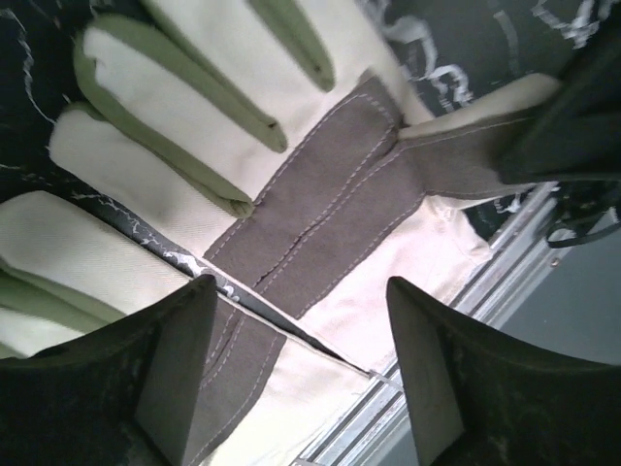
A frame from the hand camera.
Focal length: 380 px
how far between the spot at pixel x=188, y=118 and the spot at pixel x=152, y=21
(Unit: centimetres) Answer in a sentence. -> Going straight from the spot at pixel x=188, y=118 to the spot at pixel x=152, y=21 covers 3.8 centimeters.
How far is the spot at pixel x=521, y=389 from where the picture was taken? (Unit: centimetres) Answer in a sentence. -> The camera depth at the spot at pixel x=521, y=389 is 5.8 centimeters.
I'd like to know which is nearer the camera: the spot at pixel x=482, y=63 or the spot at pixel x=152, y=21. Answer in a sentence. -> Of the two, the spot at pixel x=482, y=63 and the spot at pixel x=152, y=21, the one nearest the camera is the spot at pixel x=152, y=21.
The spot at pixel x=105, y=99 or the spot at pixel x=464, y=437: which one is farther away from the camera? Answer in a sentence. -> From the camera's viewpoint, the farther of the spot at pixel x=105, y=99 and the spot at pixel x=464, y=437 is the spot at pixel x=105, y=99.
Work out how far the spot at pixel x=188, y=118 is from the camera's viewpoint. (Unit: centimetres) Answer in a sentence. -> In camera coordinates, the spot at pixel x=188, y=118 has a depth of 15.6 centimeters.
